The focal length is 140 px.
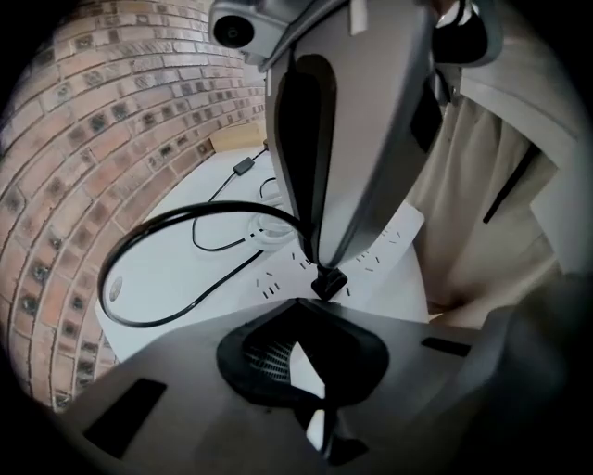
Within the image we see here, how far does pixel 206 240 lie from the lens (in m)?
0.200

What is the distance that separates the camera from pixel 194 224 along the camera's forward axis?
226mm

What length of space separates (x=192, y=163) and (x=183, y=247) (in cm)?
40.2

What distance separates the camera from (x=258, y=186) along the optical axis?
27.6 centimetres

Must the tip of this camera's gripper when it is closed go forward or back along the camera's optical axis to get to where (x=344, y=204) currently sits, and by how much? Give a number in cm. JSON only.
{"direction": "back", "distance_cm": 5.7}

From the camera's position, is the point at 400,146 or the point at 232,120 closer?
the point at 400,146

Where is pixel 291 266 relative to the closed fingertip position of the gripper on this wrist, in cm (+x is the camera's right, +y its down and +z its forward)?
(-1.4, -2.1, 1.9)

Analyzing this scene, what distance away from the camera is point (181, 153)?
1.173ft

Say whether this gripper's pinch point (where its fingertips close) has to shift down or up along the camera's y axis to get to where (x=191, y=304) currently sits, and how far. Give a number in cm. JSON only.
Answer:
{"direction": "down", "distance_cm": 3.6}

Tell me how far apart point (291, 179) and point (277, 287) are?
0.091 m

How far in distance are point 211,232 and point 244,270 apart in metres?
0.101

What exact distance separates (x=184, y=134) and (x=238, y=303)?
1.899 feet

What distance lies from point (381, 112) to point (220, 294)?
19.7 centimetres

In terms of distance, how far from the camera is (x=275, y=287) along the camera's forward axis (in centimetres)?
11.9

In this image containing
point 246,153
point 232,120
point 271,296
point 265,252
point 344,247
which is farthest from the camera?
point 232,120

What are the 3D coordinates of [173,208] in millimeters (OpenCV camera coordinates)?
(-309, -60, 280)

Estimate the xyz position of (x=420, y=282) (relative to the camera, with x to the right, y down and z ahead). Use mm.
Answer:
(143, 59, 128)

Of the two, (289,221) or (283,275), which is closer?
(289,221)

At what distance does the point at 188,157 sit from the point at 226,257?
0.473 metres

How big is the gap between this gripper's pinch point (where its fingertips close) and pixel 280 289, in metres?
0.024

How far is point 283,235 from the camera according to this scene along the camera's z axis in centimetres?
15.9

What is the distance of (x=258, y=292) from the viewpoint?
0.388 feet

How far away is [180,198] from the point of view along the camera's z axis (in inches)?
12.03

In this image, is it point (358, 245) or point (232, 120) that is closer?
point (358, 245)

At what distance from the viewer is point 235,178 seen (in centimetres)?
31.7

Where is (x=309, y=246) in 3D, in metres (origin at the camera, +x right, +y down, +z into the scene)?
(0.007, 0.009, 0.091)

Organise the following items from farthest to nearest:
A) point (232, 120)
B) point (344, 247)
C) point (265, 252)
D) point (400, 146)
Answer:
point (232, 120), point (265, 252), point (344, 247), point (400, 146)
